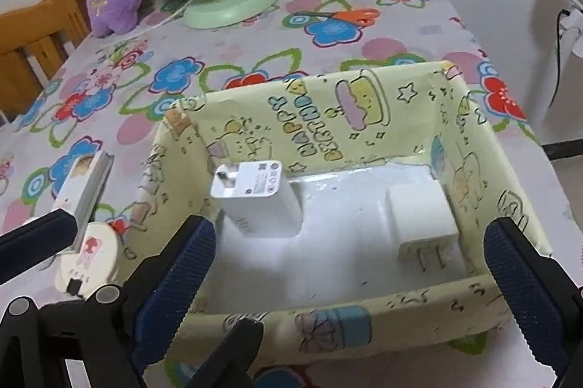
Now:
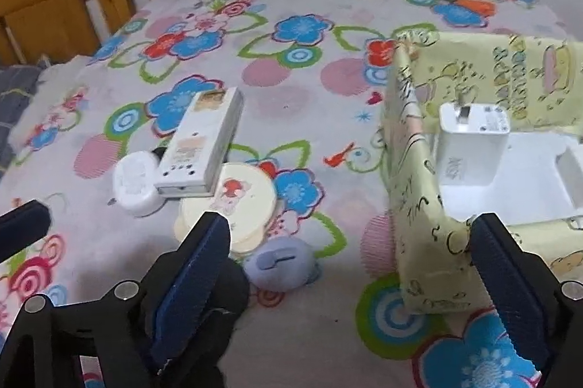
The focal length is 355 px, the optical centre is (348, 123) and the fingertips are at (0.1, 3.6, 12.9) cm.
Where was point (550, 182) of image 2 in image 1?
[371, 228]
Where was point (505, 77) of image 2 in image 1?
[295, 124]
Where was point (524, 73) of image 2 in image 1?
[318, 115]
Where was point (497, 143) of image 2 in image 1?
[276, 201]
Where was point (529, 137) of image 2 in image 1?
[356, 175]
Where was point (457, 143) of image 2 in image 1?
[229, 206]
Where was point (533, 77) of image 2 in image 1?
[331, 117]
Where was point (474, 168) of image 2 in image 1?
[268, 223]
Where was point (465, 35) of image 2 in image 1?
[233, 92]
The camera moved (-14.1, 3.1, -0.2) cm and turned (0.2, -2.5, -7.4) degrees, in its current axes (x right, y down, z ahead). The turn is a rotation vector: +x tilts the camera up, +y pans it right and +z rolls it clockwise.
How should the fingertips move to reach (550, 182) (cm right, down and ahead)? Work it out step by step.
In image 1: (371, 228)
Lens distortion: too large to triangulate
Depth ≈ 24.3 cm
Right of the camera ≈ 15.9 cm
Down from the camera ≈ 4.6 cm
Offset = (right, down, depth) − fingertips = (15.9, 4.6, 24.3) − (0.1, 3.6, 12.9) = (15.8, 1.0, 11.4) cm
Is that point where the fingertips would close? no
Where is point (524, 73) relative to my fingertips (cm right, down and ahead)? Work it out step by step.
In image 1: (318, 115)
Lens distortion: too large to triangulate
Depth ≈ 23.8 cm
Right of the camera ≈ 13.0 cm
Down from the camera ≈ -3.7 cm
Offset = (right, down, depth) − fingertips = (13.0, -3.7, 23.8) − (0.1, 3.6, 12.9) = (12.9, -7.3, 10.9) cm
Is that point where the fingertips would close? no
